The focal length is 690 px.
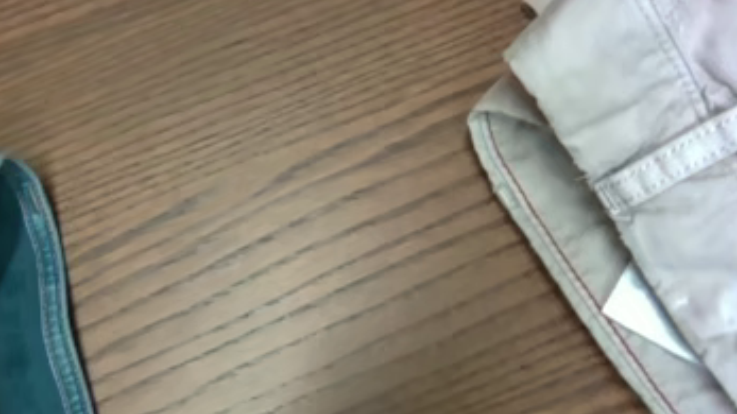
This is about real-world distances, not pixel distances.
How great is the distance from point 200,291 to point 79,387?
0.060m

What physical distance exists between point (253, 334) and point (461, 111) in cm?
11.7

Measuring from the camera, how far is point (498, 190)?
0.263 m

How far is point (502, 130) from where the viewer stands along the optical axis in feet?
0.850

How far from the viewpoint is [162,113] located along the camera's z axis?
0.891ft

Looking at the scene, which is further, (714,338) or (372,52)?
(372,52)

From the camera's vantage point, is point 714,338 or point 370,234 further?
point 370,234

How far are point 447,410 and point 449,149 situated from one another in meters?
0.098

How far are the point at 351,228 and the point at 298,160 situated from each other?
3.4 centimetres

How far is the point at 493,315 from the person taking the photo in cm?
26.3

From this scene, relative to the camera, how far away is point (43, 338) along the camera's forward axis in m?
0.248

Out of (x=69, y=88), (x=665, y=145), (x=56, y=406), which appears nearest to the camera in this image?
(x=665, y=145)

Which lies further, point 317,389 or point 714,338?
point 317,389

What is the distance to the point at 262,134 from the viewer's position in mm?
272

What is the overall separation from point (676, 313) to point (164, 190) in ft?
0.599

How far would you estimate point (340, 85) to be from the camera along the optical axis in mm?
278

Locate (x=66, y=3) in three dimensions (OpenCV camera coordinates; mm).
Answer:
(-126, -86, 279)

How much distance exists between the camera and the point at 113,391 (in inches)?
9.78

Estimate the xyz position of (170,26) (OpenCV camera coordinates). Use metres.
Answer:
(-0.081, -0.074, 0.279)

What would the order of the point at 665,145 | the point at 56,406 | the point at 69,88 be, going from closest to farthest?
the point at 665,145 < the point at 56,406 < the point at 69,88

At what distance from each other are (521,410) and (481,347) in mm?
26

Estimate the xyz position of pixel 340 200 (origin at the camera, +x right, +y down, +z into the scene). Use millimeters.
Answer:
(-11, -2, 268)

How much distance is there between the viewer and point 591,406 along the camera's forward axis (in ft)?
0.846
